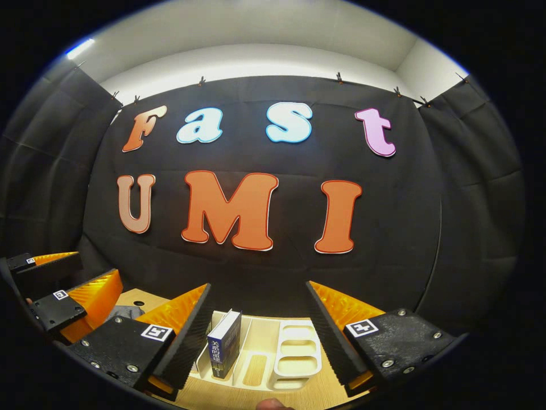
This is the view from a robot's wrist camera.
### Relative to the surface at (344, 299), how far back does the surface at (225, 80) sit, in inches?
23.0

### Estimate how far the surface at (335, 260) lies from the surface at (214, 187) in the physical scene. In inches, please.
21.5

### Find the distance between the surface at (217, 255) and the surface at (222, 90). In inches, please.
33.6

### what's the real distance the surface at (278, 215) to the surface at (225, 80)
In inches, please.
31.4

### Depth to the surface at (278, 215), please. In inches, please.
24.9

